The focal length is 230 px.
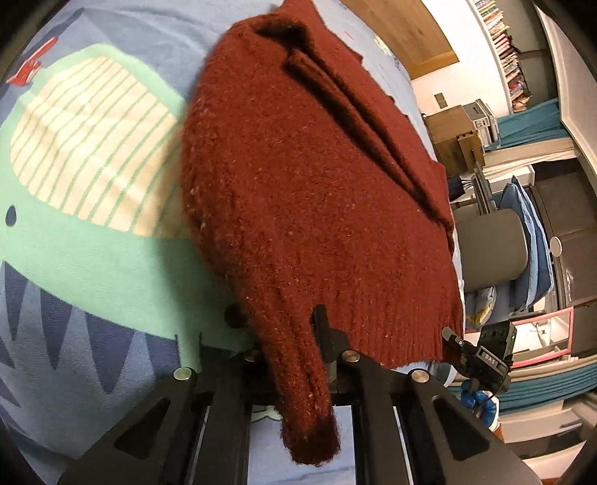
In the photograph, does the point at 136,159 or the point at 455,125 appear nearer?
the point at 136,159

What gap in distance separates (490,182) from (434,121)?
809 millimetres

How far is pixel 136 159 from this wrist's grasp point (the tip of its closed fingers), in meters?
0.130

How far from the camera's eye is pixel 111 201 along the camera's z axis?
0.089 metres

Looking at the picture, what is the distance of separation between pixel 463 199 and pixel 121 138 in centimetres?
234.6

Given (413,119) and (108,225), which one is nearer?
(108,225)

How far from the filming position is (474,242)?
1.036m

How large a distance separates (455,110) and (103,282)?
250.1 centimetres

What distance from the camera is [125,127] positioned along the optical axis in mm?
93

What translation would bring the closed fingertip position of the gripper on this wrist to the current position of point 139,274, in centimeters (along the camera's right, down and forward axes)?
(-8.2, -2.3, -3.3)

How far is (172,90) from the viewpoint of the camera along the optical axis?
0.115 m

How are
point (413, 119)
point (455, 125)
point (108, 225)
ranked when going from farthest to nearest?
1. point (455, 125)
2. point (413, 119)
3. point (108, 225)

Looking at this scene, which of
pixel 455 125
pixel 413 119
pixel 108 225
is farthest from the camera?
pixel 455 125

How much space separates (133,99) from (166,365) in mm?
165

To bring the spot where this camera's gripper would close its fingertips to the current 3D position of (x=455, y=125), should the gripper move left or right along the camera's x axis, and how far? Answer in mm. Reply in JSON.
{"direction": "right", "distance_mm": 1391}

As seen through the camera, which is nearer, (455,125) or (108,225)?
(108,225)

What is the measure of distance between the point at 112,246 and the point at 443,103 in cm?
249.2

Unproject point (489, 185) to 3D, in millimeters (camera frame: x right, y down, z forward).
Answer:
(1504, -516, 1293)

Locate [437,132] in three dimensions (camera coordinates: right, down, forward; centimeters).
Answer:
(125.4, -108.0, 160.1)

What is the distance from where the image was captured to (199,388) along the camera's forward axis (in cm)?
6.8

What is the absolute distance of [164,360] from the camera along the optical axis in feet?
0.322

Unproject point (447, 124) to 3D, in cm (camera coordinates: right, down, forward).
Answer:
(135.5, -116.0, 152.9)

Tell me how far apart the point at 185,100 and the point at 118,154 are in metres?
0.063

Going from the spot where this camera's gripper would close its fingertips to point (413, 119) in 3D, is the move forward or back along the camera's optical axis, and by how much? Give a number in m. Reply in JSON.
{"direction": "forward", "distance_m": 0.661}

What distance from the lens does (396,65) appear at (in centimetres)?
112.3

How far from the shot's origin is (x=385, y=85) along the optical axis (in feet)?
1.988

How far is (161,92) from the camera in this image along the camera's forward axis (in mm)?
109
